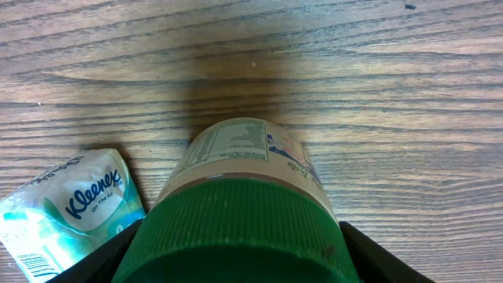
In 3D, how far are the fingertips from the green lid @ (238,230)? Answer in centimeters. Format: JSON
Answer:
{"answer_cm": 3.9}
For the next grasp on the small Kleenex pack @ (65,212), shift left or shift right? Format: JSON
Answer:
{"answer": "left"}
